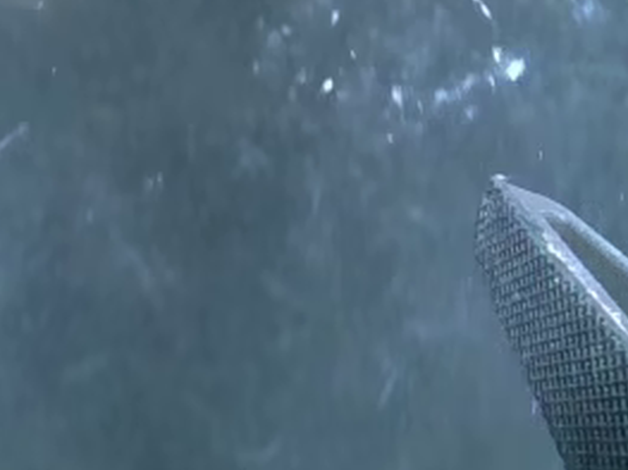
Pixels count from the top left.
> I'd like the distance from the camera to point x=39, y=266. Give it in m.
0.267 m
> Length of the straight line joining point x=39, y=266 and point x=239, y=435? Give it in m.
0.097 m
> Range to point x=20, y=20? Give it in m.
0.275 m
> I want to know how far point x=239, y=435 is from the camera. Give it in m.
0.286 m
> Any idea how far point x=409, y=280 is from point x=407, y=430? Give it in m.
0.057 m
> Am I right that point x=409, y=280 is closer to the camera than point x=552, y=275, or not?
no
